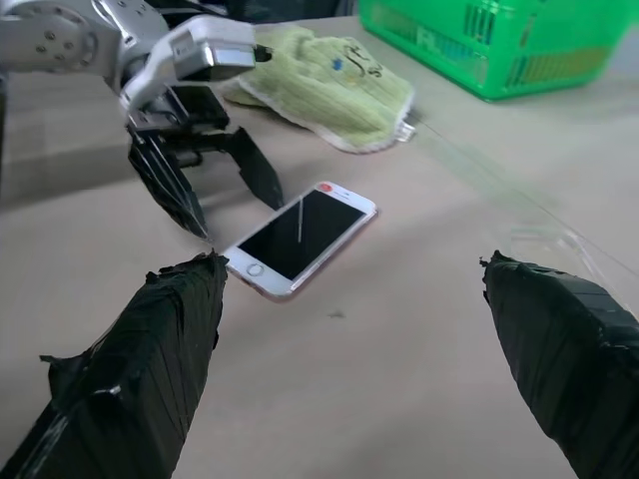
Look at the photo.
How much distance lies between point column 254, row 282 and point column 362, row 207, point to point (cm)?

approximately 11 cm

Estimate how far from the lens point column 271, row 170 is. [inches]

approximately 12 in

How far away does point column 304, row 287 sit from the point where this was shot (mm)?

approximately 243 mm

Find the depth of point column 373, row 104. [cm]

approximately 36 cm

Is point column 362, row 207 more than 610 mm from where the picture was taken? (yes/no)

no

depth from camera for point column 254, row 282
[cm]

approximately 24 cm

